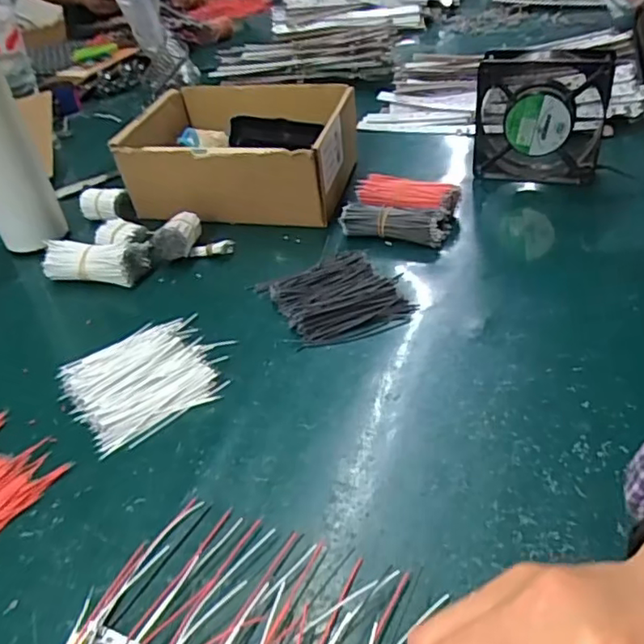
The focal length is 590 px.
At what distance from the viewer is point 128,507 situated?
13.96 inches

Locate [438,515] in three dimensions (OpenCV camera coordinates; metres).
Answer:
(0.064, 0.107, 0.324)

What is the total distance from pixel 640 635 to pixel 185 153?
52.8 cm

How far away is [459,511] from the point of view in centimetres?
32.5

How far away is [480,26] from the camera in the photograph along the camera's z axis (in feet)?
3.890

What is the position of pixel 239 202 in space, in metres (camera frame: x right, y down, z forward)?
(-0.084, -0.122, 0.604)

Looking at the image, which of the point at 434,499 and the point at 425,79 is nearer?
the point at 434,499

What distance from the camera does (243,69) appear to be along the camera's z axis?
1041mm

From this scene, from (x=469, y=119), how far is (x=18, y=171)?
1.699ft

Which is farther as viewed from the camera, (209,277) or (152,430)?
(209,277)

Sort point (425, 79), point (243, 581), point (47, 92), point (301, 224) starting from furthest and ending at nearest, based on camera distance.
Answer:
point (47, 92), point (425, 79), point (301, 224), point (243, 581)

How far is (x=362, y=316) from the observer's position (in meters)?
0.465

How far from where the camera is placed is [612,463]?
1.102 feet

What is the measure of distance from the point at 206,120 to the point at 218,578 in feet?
1.963

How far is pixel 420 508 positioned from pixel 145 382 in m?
0.218

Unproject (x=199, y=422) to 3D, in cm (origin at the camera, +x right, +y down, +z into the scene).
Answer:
(-8.4, 6.9, 40.1)

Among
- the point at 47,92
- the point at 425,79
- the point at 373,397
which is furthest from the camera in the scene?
the point at 47,92

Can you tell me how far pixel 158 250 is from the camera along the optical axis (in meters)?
0.567

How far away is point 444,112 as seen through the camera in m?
0.755

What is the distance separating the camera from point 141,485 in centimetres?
36.6

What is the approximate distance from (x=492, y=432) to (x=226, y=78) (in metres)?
0.885

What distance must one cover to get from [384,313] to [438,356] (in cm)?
6.5

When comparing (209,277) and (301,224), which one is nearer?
(209,277)
